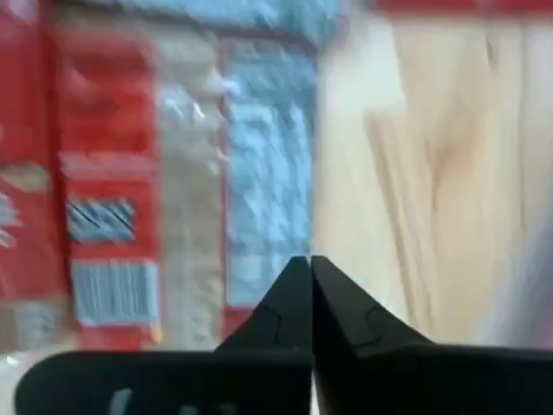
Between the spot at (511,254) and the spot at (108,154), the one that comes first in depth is the spot at (108,154).
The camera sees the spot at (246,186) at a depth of 146 mm.
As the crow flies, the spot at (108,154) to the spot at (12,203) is 36 mm.
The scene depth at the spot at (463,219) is 166 mm.
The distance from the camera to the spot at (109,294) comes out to 143 mm.
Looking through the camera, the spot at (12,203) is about 127 mm away.
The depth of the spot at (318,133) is 147 mm.
